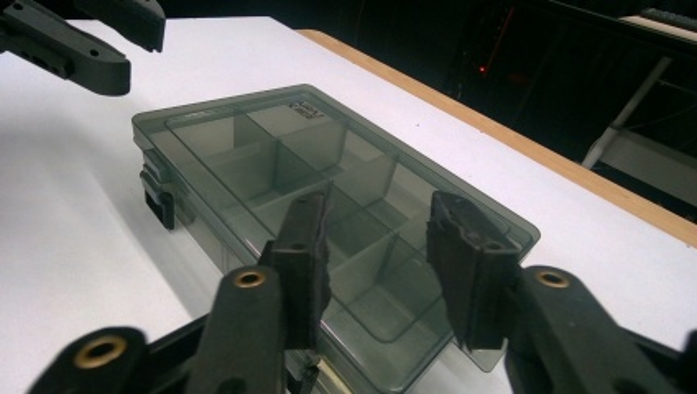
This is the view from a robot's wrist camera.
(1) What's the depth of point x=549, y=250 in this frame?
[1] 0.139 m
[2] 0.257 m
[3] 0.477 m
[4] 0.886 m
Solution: [2]
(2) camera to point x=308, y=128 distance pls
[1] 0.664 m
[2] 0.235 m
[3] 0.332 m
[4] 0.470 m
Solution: [2]
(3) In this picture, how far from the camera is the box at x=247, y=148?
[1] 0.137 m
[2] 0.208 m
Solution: [2]
